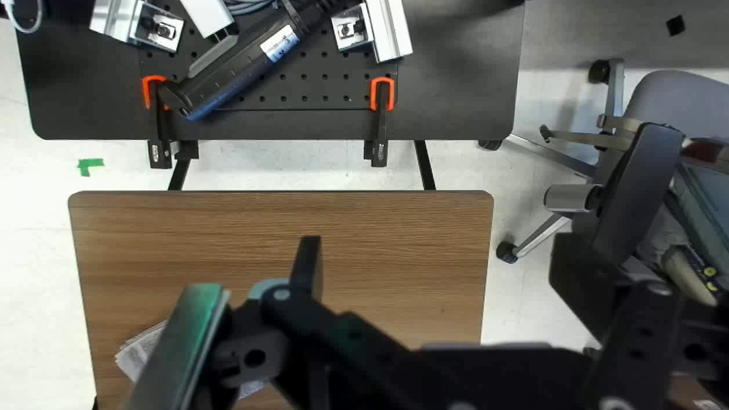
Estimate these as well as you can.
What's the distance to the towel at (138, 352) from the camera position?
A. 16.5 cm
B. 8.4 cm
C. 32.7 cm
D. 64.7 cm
D.
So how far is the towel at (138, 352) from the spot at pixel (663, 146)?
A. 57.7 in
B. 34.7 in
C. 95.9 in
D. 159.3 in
B.
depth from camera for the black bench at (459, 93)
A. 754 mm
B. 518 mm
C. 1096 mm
B.
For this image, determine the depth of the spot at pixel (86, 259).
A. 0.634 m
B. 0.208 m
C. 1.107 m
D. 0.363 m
A.
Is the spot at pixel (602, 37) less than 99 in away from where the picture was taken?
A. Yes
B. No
A.
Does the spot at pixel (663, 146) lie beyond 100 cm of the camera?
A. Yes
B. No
B.
